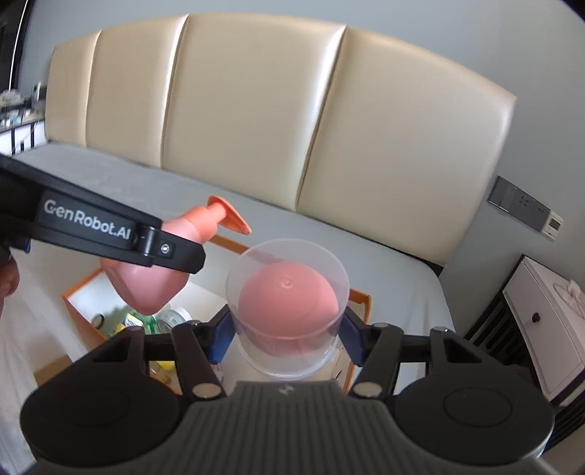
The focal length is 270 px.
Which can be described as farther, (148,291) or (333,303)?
(148,291)

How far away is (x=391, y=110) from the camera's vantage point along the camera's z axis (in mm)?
536

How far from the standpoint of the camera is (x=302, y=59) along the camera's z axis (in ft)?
1.775

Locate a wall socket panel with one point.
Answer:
(523, 205)

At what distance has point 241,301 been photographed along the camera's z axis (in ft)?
0.377

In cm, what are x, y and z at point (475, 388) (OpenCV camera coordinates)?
(4.6, 3.5, 4.9)

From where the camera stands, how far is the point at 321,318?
4.34 inches

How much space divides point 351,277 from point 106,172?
797 millimetres

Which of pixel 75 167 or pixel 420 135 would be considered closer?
pixel 420 135

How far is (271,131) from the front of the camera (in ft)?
2.133

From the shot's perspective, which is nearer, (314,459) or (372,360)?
(314,459)

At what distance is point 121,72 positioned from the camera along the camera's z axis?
0.663 metres

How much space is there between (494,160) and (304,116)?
1.604ft

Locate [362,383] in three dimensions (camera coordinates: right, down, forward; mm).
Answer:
(18, 33, 59)

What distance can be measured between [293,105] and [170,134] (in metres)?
0.396

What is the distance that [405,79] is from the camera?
492 mm

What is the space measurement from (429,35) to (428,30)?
18 mm

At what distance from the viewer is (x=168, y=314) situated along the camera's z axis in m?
0.320
